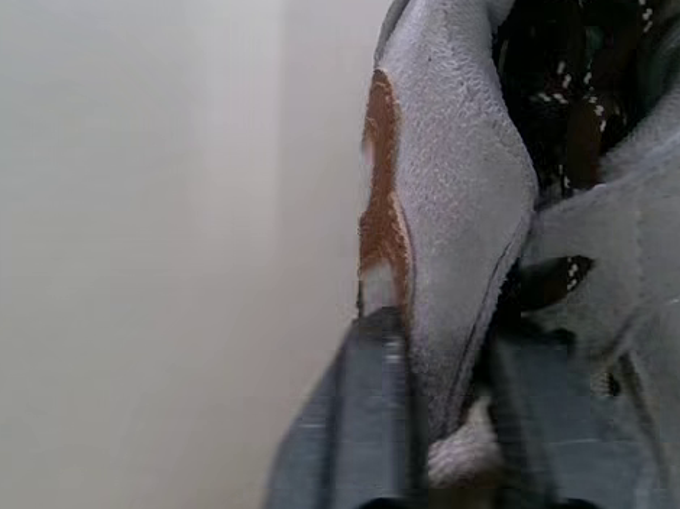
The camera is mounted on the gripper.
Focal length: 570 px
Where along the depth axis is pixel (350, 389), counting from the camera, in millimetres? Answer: Its depth is about 70 millimetres.
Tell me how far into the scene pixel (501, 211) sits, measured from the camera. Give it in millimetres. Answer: Estimated at 79 millimetres.
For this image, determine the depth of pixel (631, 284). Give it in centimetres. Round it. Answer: That's 8 centimetres.
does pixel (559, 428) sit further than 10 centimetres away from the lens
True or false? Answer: False
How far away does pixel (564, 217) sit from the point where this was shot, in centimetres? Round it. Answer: Pixel (564, 217) sits about 8 centimetres away.
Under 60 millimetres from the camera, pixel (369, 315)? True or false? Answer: False
